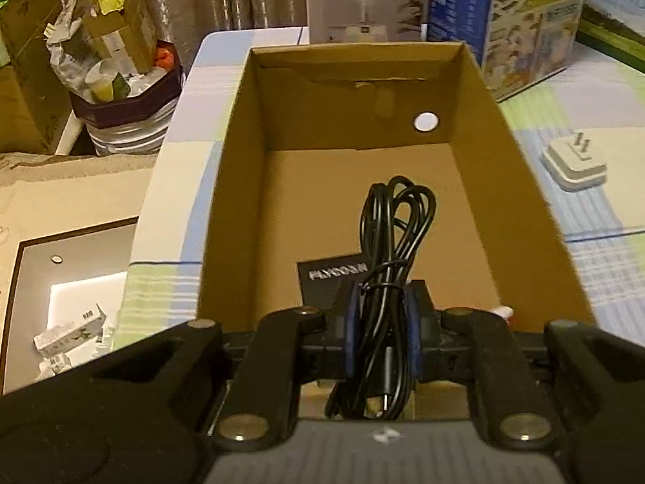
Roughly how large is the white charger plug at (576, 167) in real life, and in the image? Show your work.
Real span ≈ 6.8 cm
Opposite edges: (558, 136), (590, 189)
Span in the image = √((590 − 558)² + (189 − 136)²) = 62 px
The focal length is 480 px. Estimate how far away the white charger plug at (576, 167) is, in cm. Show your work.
Distance from the camera = focal length × real span / span in the image = 480 × 6.8 / 62 = 52.6 cm
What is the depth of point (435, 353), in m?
0.095
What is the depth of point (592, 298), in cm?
39.7
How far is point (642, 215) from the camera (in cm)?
47.3
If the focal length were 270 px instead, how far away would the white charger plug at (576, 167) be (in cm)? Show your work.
Distance from the camera = focal length × real span / span in the image = 270 × 6.8 / 62 = 29.6 cm
